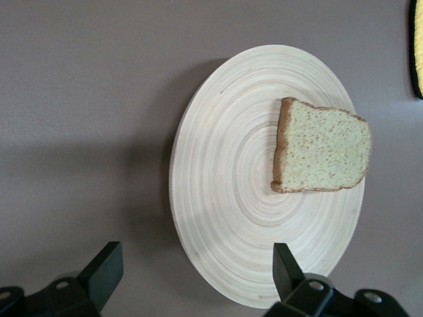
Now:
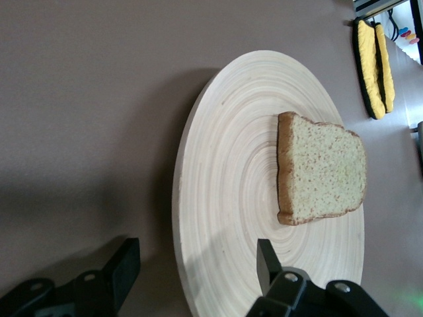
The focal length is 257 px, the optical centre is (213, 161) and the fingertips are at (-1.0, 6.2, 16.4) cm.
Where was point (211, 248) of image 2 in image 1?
[201, 199]
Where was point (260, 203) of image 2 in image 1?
[254, 172]
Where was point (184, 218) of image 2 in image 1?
[177, 176]
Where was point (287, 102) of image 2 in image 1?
[293, 88]
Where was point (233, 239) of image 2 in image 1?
[223, 196]
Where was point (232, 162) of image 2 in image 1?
[229, 138]
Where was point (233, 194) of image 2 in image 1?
[228, 163]
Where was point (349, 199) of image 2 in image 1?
[345, 177]
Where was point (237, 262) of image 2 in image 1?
[225, 213]
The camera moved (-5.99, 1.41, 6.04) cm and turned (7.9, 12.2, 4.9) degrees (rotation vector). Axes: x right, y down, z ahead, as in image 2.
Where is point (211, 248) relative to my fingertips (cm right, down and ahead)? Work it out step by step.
Match in image 1: (201, 199)
Lens distortion: small
With the camera's turn undone = (201, 199) rotated by (-7.9, -12.2, -4.9) degrees = (149, 242)
Parallax in x = 149 - 211 = -62 px
Pixels from centre = 149 - 213 = -64 px
Depth = (focal length · move right - pixels from centre · move ahead) / parallax = (257 · (-5.99) - (-64) · 6.04) / (-62) = (-1539.43 - (-386.56)) / (-62) = -1152.87 / (-62) = 18.6 cm
Right of the camera = (x - centre x) · depth / focal length = (211 - 213) · 18.6 / 257 = -0.1 cm
Down from the camera = (y - centre y) · depth / focal length = (248 - 161) · 18.6 / 257 = 6.3 cm
From the fingertips = (right, down, depth) - fingertips = (-0.1, 6.3, 18.6) - (-1.0, 6.2, 16.4) = (0.9, 0.1, 2.2) cm
Between the fingers? no
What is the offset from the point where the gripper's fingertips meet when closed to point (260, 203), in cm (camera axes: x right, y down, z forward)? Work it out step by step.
Match in image 1: (254, 172)
Lens distortion: small
With the camera's turn undone = (254, 172) rotated by (-7.9, -12.2, -4.9) degrees = (201, 206)
Parallax in x = 201 - 260 = -59 px
Pixels from centre = 201 - 213 = -12 px
Depth = (focal length · move right - pixels from centre · move ahead) / parallax = (257 · (-5.99) - (-12) · 6.04) / (-59) = (-1539.43 - (-72.48)) / (-59) = -1466.95 / (-59) = 24.9 cm
Right of the camera = (x - centre x) · depth / focal length = (260 - 213) · 24.9 / 257 = 4.6 cm
Down from the camera = (y - centre y) · depth / focal length = (203 - 161) · 24.9 / 257 = 4.1 cm
From the fingertips = (right, down, depth) - fingertips = (4.6, 4.1, 24.9) - (-1.0, 6.2, 16.4) = (5.6, -2.1, 8.5) cm
Between the fingers? no
